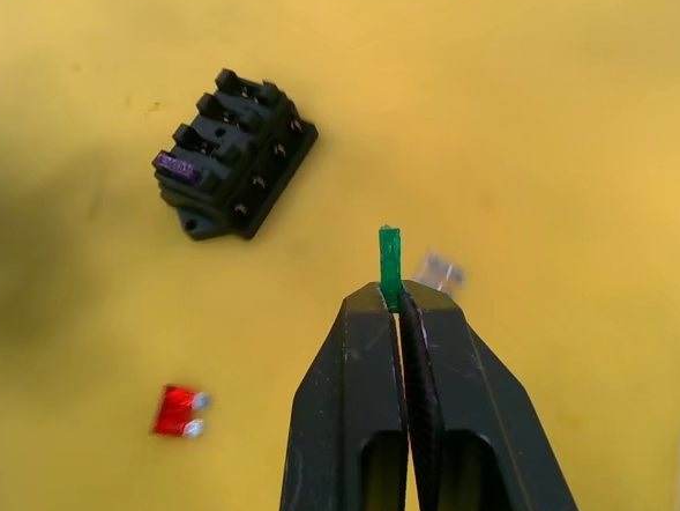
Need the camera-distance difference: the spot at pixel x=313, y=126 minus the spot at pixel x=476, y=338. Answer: About 14.5 centimeters further away.
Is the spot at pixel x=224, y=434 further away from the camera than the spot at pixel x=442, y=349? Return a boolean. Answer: true
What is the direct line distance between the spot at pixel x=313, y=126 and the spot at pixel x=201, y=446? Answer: Looks like 14.7 centimeters.
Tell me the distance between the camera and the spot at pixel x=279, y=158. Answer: About 20.7 centimeters.
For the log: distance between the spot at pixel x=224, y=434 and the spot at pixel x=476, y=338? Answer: Estimated: 12.8 centimeters.
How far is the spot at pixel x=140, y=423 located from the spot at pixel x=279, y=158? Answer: 12.3 centimeters or so.
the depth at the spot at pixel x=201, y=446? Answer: Roughly 16.9 centimeters from the viewpoint.
